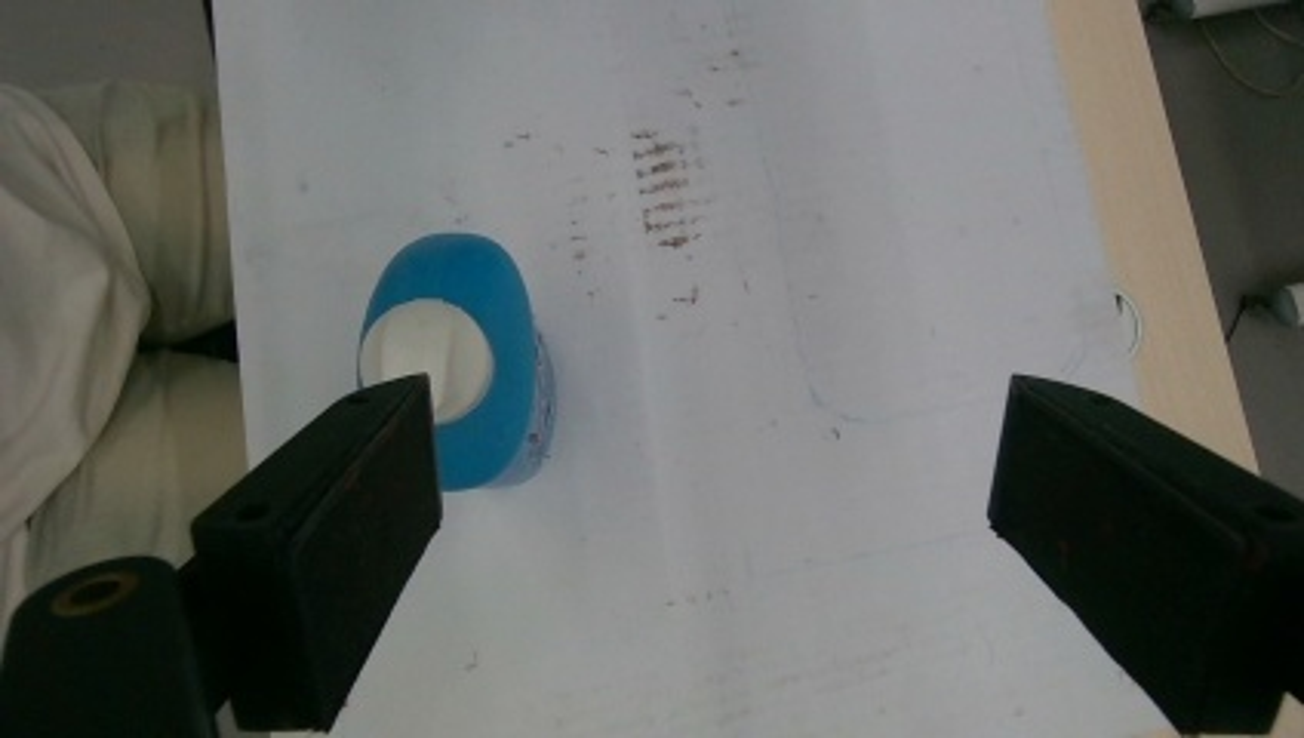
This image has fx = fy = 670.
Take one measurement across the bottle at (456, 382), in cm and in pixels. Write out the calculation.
Physical size ≈ 8.0 cm
Opposite edges: (438, 239), (469, 486)
Size in the image = sqrt((469 - 438)^2 + (486 - 239)^2) = 249 px
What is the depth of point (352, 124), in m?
0.376
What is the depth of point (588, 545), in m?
0.358
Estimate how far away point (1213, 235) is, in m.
1.233
